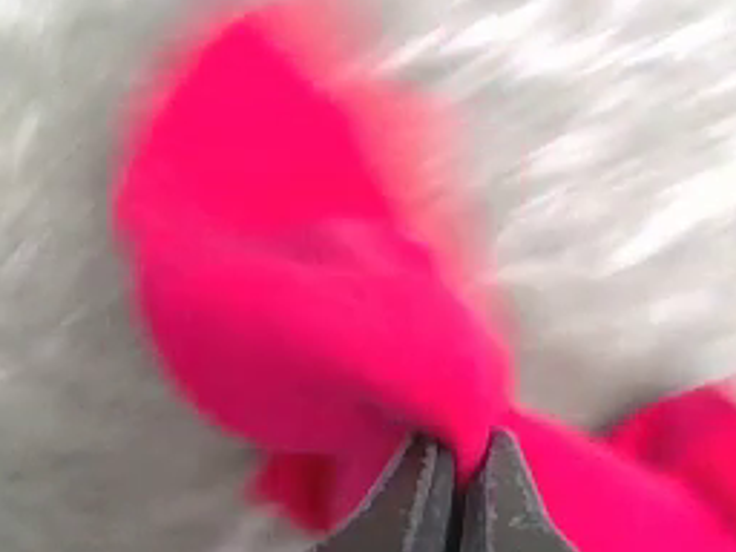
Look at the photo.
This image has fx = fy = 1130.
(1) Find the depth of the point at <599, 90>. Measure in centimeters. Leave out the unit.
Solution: 36.7
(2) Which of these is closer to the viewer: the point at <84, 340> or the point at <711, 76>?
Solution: point at <84, 340>
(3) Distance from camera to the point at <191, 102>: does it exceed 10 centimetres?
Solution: Yep.
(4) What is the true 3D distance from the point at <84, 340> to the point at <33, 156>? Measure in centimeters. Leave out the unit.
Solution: 4.8
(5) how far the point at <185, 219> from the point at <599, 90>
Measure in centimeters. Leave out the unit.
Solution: 15.0
